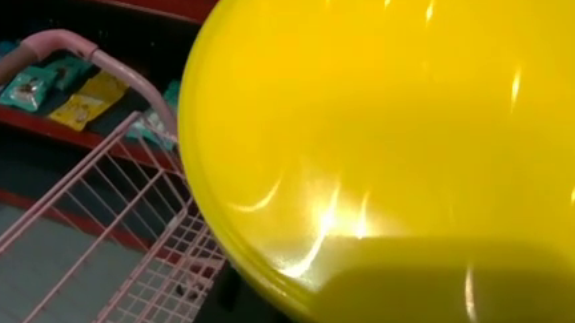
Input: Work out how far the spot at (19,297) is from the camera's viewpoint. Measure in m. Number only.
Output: 1.46
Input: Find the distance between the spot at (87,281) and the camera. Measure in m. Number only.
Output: 1.46
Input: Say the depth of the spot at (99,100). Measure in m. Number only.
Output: 1.16
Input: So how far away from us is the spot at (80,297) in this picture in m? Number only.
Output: 1.43
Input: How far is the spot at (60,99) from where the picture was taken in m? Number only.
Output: 1.18
